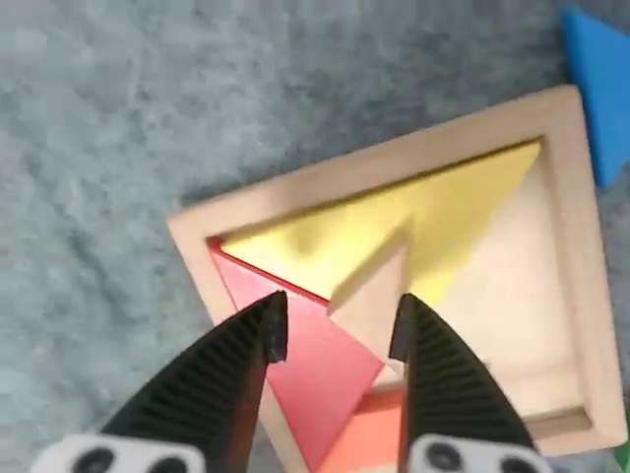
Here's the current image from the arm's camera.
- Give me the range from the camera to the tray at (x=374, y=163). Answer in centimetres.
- 12.7 cm.
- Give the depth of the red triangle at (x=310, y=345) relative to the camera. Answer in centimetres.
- 15.3 cm.
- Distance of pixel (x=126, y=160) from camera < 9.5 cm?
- No.
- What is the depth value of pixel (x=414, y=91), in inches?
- 5.0 in.
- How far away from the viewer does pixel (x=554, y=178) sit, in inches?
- 4.8 in.
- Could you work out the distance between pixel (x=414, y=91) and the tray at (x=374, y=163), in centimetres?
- 2.3 cm.
